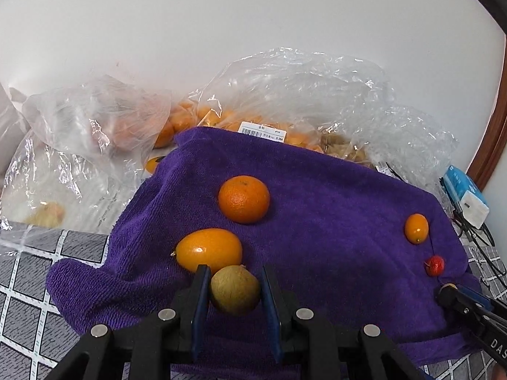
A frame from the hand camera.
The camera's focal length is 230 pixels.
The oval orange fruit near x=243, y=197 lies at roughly 7 inches from the camera.
